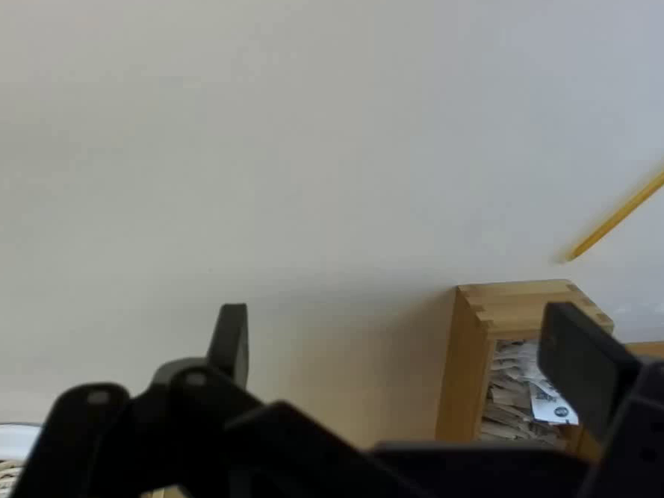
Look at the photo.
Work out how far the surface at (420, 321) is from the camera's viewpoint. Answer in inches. I'd say 17.4 in.
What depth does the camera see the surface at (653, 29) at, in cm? The camera is 35.6 cm from the surface at (653, 29).
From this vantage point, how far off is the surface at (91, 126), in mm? 337 mm, roughly.
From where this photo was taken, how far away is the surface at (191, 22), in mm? I'd estimate 317 mm.
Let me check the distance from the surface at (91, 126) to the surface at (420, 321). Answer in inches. Approximately 11.0 in.
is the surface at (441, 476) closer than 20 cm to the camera Yes.
